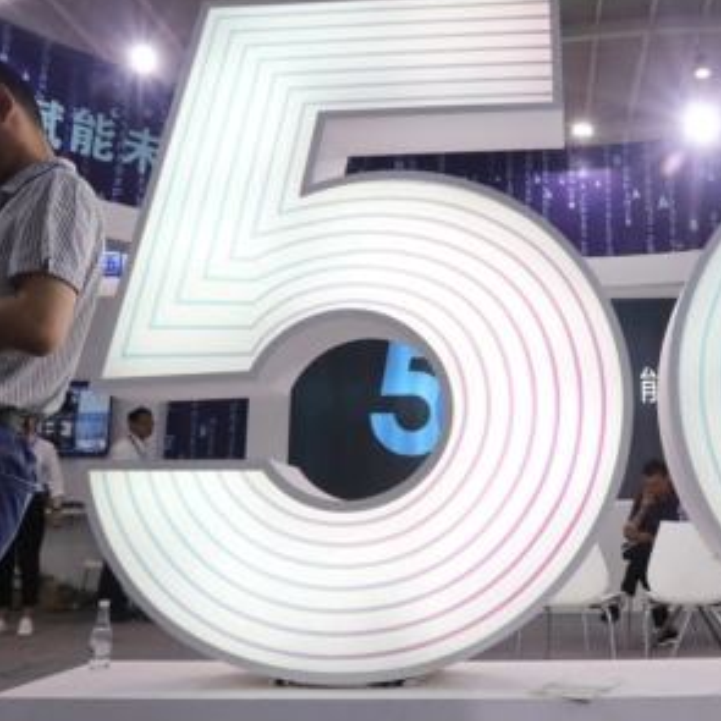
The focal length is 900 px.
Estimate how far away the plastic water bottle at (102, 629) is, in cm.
250.2
